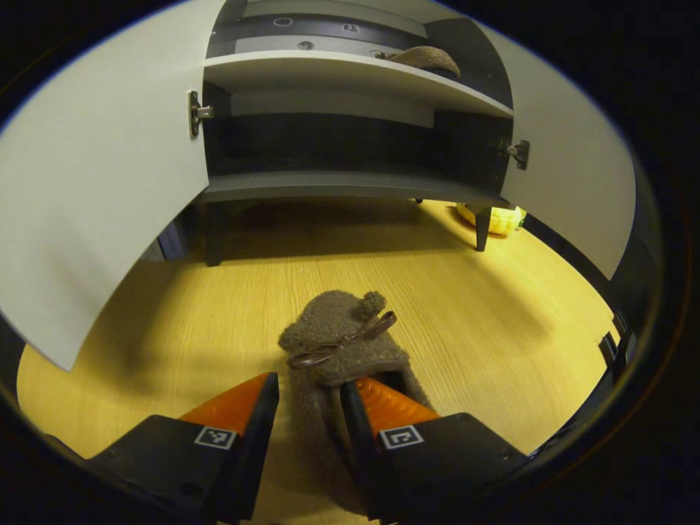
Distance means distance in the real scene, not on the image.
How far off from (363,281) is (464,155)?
0.373m

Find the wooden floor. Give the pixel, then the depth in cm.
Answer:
(499, 313), 28.2 cm

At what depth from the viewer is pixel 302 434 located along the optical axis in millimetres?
136

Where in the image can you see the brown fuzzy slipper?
(342,343)

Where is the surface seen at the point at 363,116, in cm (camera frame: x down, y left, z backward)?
(-35.6, -4.6, -41.3)

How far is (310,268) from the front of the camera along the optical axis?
320 millimetres

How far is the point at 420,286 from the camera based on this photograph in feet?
1.028

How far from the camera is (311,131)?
0.413 metres

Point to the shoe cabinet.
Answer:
(338, 186)

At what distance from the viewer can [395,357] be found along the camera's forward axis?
0.459 feet

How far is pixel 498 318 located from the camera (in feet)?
0.901

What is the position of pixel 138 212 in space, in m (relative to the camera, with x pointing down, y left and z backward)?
(-0.037, 0.129, -0.097)

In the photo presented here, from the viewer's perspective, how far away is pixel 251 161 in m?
0.358

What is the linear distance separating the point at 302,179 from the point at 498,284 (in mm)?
357

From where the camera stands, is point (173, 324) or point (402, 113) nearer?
point (173, 324)

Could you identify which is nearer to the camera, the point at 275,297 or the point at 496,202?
the point at 275,297

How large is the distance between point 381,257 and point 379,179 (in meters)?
0.134

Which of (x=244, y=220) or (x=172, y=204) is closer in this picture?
(x=172, y=204)

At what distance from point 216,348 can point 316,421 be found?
13.3 centimetres

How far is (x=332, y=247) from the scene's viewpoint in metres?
0.369
